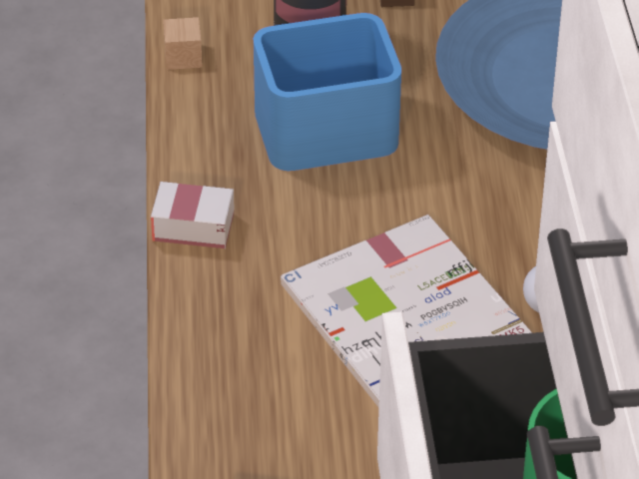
* **pixel (288, 117) distance from lens:** 2.0 metres.
* **sensor-to-pixel (444, 440) distance:** 1.4 metres.
* **camera range to the box @ (192, 215):** 2.0 metres.
* **the bin @ (329, 110) z-depth:** 2.0 metres.
* **camera range to the block @ (182, 43):** 2.1 metres.
* **pixel (558, 380) range from camera:** 1.3 metres.
* **farthest of pixel (443, 477) and pixel (410, 254):** Pixel (410, 254).
